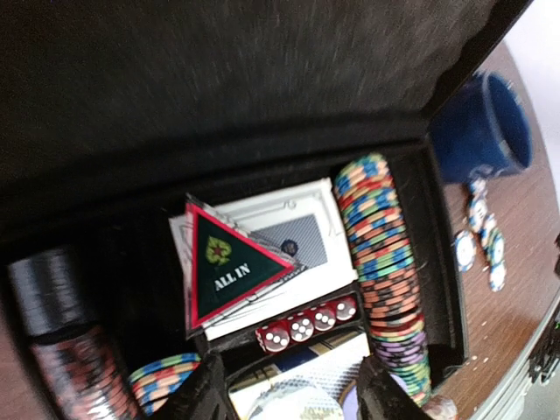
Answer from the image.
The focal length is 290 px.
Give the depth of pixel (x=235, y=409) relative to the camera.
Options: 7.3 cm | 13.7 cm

13.7 cm

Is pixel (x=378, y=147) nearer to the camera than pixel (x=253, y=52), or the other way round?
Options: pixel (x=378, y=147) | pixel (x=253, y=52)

pixel (x=253, y=52)

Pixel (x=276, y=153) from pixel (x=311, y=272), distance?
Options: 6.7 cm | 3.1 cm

6.7 cm

